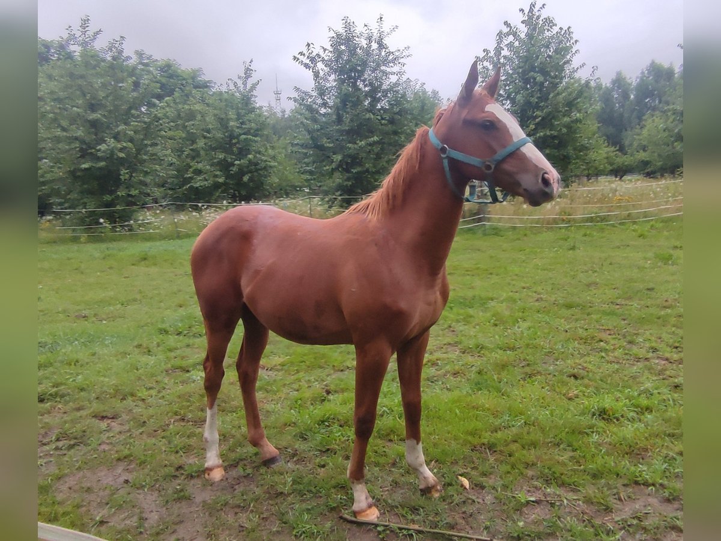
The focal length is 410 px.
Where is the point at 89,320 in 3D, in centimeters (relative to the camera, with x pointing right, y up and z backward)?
(-392, -72, -597)

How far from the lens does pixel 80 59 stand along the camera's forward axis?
13969mm

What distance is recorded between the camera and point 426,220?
2.12 m

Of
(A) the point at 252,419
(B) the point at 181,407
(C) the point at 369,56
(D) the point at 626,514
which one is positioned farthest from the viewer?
(C) the point at 369,56

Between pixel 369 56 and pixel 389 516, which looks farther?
pixel 369 56

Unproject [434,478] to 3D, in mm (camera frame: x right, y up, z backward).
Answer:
(447, -1251, -2484)

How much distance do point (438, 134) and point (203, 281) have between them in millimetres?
1775

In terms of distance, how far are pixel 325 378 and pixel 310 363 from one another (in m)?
0.41

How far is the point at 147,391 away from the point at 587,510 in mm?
3633

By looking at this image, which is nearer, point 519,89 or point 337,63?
point 519,89

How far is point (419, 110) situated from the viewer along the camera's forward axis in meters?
14.2

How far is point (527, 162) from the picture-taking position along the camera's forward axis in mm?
1826

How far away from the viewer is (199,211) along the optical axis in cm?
1309

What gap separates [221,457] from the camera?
2938 mm

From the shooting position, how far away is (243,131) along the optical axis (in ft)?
46.4

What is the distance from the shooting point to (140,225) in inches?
516

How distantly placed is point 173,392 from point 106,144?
13.1m

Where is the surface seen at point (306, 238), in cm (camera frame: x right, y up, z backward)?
(-33, 19, -249)

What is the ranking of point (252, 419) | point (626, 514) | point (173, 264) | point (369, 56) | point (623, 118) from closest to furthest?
1. point (626, 514)
2. point (252, 419)
3. point (173, 264)
4. point (369, 56)
5. point (623, 118)

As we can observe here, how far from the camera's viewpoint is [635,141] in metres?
15.7

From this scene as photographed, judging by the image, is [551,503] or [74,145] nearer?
[551,503]

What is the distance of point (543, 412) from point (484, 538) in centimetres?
131

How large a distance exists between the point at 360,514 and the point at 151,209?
543 inches
